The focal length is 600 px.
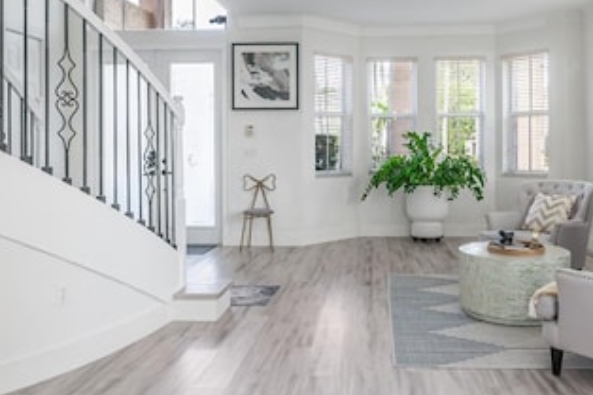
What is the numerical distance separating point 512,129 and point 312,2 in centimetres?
304

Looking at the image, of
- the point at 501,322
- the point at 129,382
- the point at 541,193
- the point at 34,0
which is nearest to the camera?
the point at 129,382

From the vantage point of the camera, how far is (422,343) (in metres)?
3.65

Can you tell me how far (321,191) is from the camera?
292 inches

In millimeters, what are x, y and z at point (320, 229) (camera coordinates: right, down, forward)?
(312, 384, 7411)

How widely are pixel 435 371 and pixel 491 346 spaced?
0.55m

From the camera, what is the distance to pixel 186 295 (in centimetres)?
426

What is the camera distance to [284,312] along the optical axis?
4.43 m

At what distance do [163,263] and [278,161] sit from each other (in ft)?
10.8

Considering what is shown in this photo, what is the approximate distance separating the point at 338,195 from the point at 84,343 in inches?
178

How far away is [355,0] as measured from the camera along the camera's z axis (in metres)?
6.22

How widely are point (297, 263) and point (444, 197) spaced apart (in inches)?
83.6

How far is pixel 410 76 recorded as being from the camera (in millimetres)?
7643

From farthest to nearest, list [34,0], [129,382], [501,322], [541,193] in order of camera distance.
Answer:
[34,0], [541,193], [501,322], [129,382]

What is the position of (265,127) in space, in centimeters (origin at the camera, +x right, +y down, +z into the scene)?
(-36, -85, 723)

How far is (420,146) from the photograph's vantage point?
7180mm

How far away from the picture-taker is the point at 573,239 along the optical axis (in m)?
4.78

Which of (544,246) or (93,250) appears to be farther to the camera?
(544,246)

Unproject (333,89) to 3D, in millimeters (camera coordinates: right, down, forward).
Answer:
(485, -1379, 7538)

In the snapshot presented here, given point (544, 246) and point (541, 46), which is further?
point (541, 46)

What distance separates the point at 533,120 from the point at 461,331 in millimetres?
4223

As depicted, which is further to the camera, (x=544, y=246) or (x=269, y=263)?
(x=269, y=263)

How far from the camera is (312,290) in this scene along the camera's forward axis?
5.08m
